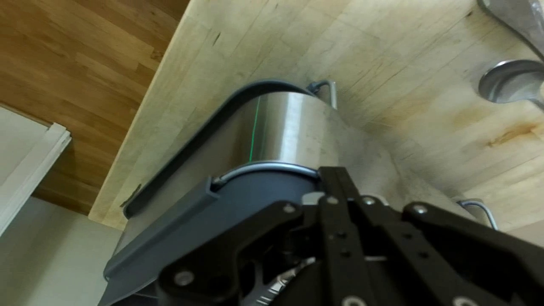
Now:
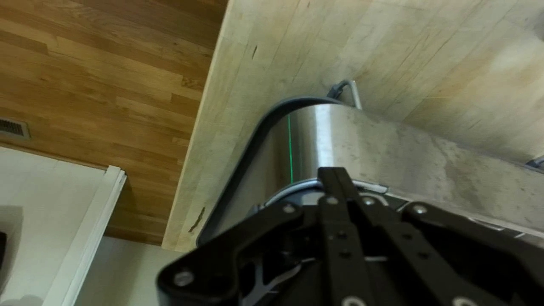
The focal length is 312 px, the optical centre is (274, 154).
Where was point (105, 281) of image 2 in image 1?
[23, 245]
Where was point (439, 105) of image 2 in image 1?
[380, 131]
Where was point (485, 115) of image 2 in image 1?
[419, 150]
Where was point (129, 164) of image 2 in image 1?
[77, 126]
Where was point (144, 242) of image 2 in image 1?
[77, 211]
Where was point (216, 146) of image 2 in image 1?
[163, 125]
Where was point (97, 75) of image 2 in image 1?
[60, 25]
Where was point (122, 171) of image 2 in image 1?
[67, 132]
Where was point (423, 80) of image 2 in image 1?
[371, 104]
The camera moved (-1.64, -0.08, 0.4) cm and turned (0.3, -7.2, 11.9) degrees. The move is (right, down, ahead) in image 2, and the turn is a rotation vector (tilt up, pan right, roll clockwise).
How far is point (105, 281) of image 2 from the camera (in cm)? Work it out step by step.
In image 1: (23, 245)
Lens distortion: small
With the camera's turn undone = (23, 245) rotated by (-0.3, 7.2, -11.9) degrees = (103, 281)
Disparity in x = 103 − 105 = -2 px, too small to triangulate
Depth ≈ 238.8 cm
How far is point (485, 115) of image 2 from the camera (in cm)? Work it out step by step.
In image 1: (419, 150)
Lens distortion: small
With the camera's turn undone = (419, 150) rotated by (-0.3, 7.2, -11.9) degrees = (465, 115)
Disparity in x = 465 − 485 = -20 px
Pixels from centre = 465 − 274 = 191 px
Depth = (focal length × move right − pixels from centre × move ahead) ÷ disparity = (312 × (-1.64) − 191 × 0.4) ÷ (-20) = (-511.68 − 76.4) ÷ (-20) = -588.08 ÷ (-20) = 29.4 cm
